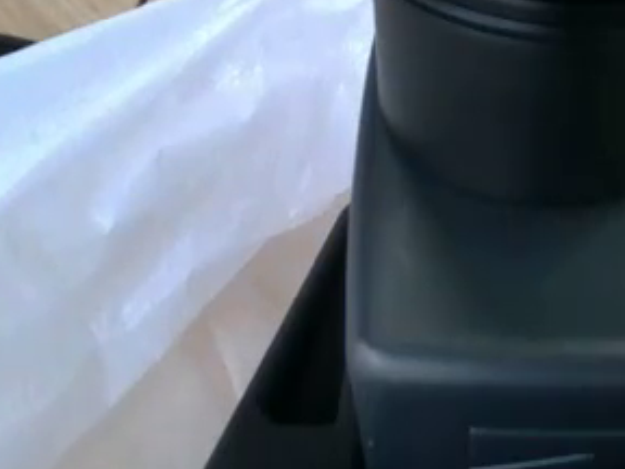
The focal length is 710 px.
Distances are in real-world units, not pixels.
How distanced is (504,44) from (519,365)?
26 mm

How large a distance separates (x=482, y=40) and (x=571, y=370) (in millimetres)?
28

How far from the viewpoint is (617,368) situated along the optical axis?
2.21 inches

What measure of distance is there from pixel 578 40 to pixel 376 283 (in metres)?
0.03

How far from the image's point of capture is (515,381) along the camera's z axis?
57 millimetres

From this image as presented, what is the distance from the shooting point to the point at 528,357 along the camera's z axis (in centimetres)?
5.7

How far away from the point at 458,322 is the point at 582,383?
0.038ft

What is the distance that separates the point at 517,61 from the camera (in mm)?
55

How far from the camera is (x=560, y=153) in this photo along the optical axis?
6.0 cm

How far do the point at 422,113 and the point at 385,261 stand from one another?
0.046 feet

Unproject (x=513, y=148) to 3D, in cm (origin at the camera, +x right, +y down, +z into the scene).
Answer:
(1.8, -0.8, 6.1)

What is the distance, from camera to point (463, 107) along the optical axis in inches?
2.40

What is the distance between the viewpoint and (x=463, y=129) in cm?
6.2

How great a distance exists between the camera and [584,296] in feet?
0.20

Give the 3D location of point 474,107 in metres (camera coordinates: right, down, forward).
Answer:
(0.014, -0.011, 0.060)

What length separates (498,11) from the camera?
0.05m

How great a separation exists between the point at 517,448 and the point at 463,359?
12mm

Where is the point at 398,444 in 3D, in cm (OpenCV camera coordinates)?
(0.8, 1.9, 6.5)
